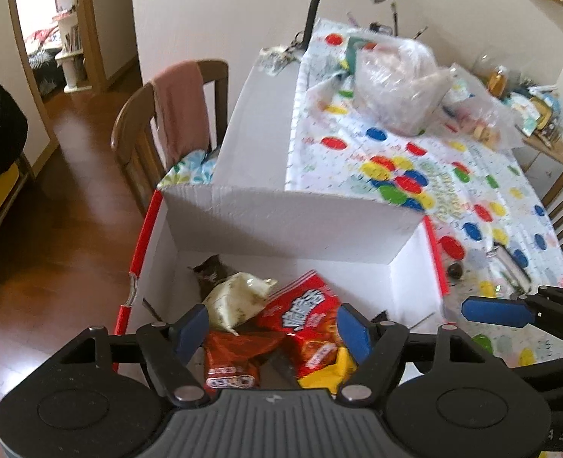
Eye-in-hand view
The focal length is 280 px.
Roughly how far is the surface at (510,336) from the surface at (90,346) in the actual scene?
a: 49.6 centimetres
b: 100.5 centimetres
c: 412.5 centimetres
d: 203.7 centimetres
a
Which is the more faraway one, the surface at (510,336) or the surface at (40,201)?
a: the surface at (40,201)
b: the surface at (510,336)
a
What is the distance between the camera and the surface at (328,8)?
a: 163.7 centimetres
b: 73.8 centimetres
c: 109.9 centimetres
b
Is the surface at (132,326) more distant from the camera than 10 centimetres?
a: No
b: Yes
b
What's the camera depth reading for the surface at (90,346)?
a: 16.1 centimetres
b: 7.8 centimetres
b
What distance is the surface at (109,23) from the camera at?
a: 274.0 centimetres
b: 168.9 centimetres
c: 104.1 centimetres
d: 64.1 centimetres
b
